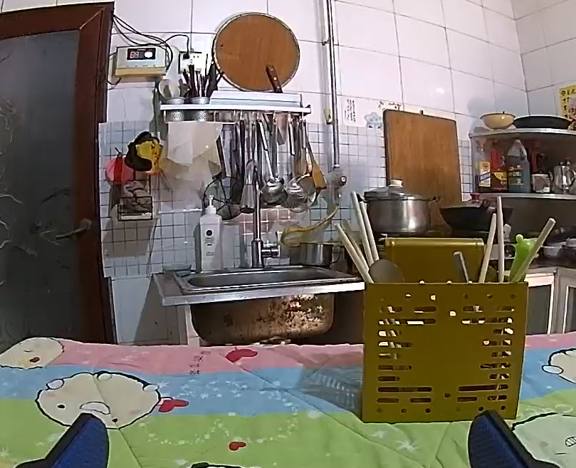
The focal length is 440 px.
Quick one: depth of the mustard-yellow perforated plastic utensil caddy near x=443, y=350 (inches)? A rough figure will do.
about 14 in
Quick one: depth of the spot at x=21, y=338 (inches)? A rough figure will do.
about 59 in
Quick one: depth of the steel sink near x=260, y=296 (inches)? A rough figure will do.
about 46 in
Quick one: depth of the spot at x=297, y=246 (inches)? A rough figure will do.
about 69 in
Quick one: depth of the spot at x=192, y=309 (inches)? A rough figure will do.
about 50 in
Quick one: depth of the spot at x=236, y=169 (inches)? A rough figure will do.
about 66 in
